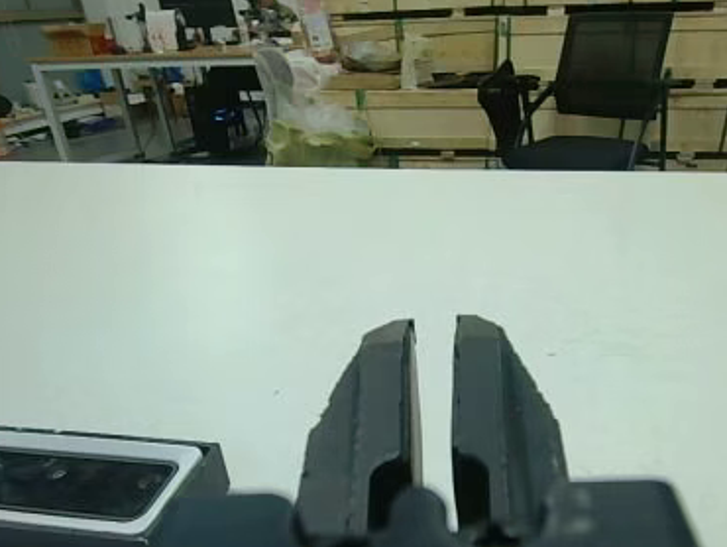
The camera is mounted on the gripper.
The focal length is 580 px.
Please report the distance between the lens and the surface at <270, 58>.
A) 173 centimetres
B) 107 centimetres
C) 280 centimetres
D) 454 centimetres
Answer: C
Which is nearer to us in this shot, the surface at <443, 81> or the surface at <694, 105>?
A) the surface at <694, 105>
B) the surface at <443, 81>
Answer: A
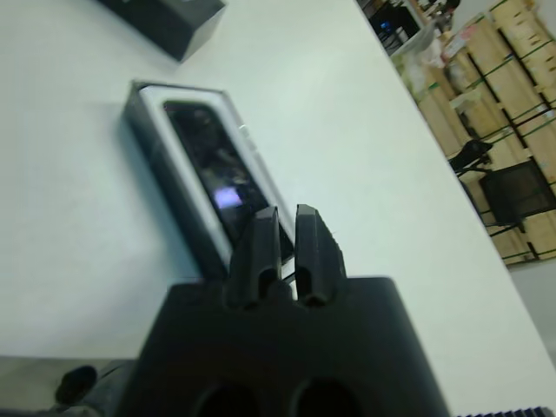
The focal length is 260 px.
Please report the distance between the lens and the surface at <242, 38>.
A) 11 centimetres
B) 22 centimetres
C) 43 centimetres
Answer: B
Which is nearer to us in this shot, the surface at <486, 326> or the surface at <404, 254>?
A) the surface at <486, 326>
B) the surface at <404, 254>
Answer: B
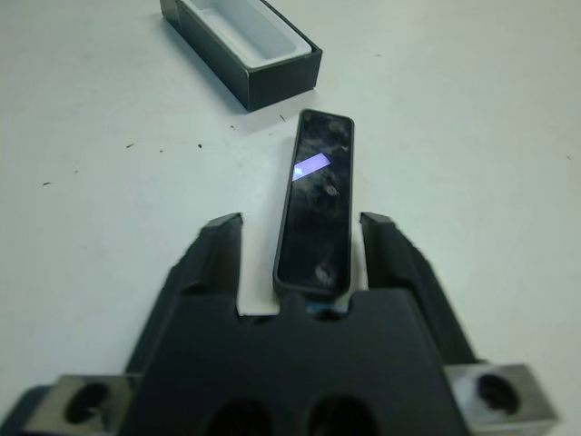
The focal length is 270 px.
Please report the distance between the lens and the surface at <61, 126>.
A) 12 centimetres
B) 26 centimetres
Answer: A
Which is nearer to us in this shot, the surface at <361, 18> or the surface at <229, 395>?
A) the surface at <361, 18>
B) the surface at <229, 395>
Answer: B
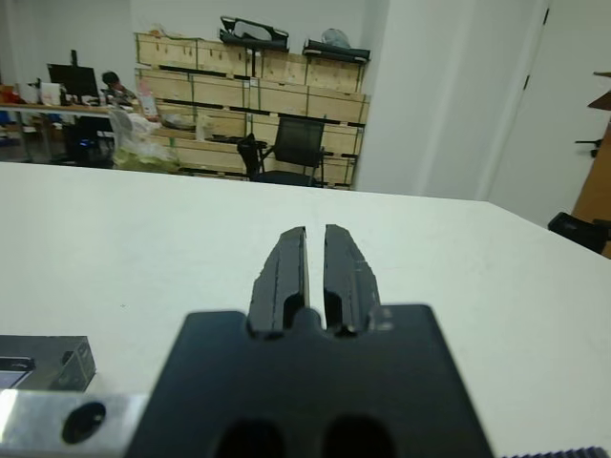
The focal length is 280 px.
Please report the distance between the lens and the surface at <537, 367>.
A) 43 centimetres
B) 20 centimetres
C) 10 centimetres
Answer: B
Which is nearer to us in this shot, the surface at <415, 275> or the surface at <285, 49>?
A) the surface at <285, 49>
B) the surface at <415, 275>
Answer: B
